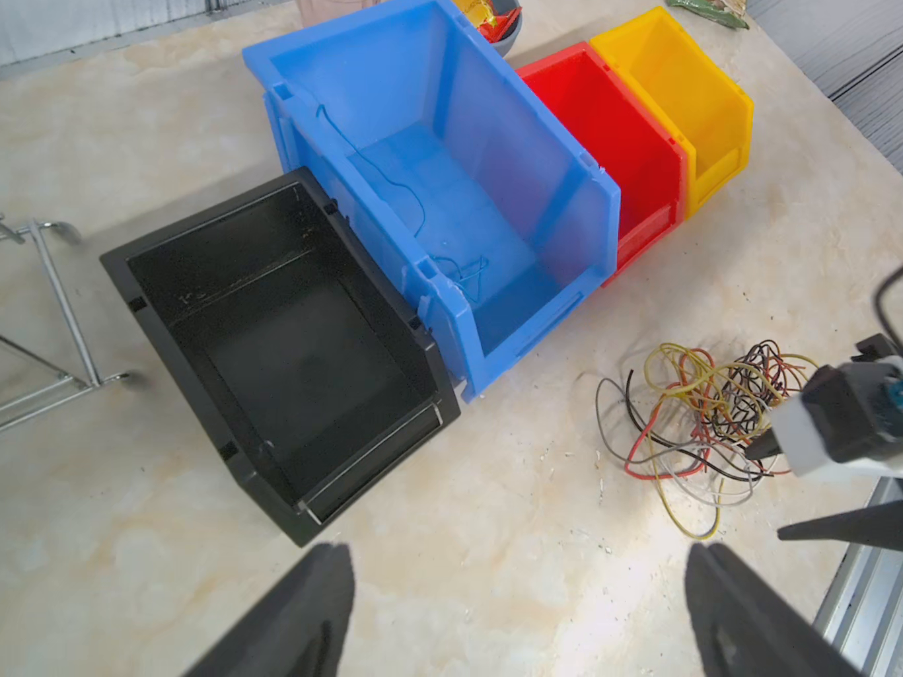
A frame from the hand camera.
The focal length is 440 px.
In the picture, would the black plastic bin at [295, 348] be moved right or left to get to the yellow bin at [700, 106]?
right
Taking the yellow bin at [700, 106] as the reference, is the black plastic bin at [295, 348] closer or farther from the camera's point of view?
closer
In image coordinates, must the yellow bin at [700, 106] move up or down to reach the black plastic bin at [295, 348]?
down
